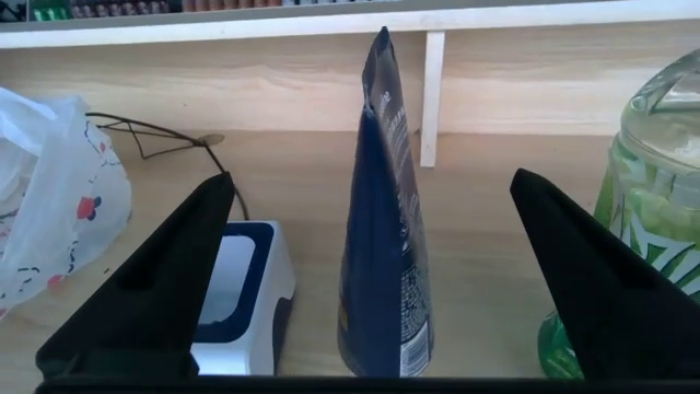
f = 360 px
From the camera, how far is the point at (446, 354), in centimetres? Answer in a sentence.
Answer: Along the camera's viewing axis, the point at (446, 354) is 24.0 cm out.
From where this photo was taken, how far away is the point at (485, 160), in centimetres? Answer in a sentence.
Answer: The estimated depth of the point at (485, 160) from the camera is 43.8 cm.
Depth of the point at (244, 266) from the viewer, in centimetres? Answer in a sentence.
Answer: Relative to the camera, the point at (244, 266) sits at a depth of 23.0 cm.
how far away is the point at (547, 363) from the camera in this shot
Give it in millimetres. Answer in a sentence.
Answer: Measured from the camera, the point at (547, 363) is 205 mm away.
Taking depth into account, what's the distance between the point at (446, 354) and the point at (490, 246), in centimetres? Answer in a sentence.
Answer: In the real scene, the point at (446, 354) and the point at (490, 246) are separated by 11.7 cm, point to point.
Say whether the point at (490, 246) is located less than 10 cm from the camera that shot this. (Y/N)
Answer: N
